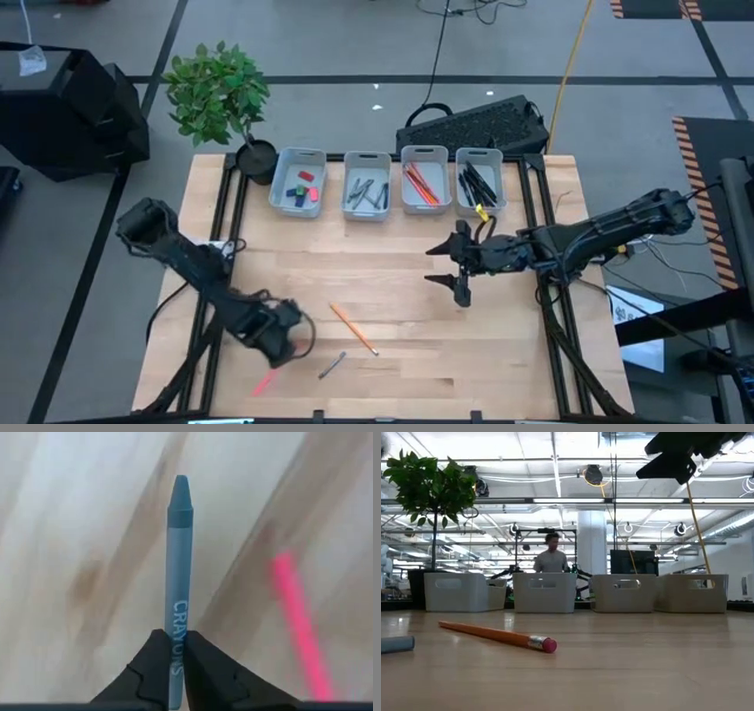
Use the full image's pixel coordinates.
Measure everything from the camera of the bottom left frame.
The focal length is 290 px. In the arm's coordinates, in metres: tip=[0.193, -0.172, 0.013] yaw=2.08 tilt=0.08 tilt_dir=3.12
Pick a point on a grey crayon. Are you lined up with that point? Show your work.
Grey crayon: at (177, 618)
Going straight down, the gripper lands at: (169, 622)
Offset right in the image ≈ -0.001 m
Offset up in the image ≈ 0.014 m
Image right, in the arm's axes = (cos(yaw), sin(yaw)) = (cos(2.08), sin(2.08)) = (-0.487, 0.873)
Image up, in the arm's axes = (-sin(yaw), cos(yaw)) = (-0.873, -0.487)
Move = offset right · image right + offset up · image up = -0.001 · (-0.487, 0.873) + 0.014 · (-0.873, -0.487) = (-0.012, -0.008) m
Target = tip + move = (0.193, -0.172) + (-0.012, -0.008) = (0.181, -0.180) m
Length of the move = √((-0.012)² + (-0.008)²) = 0.014 m
Lined up (within 0.02 m)? 0.014 < 0.02, so yes
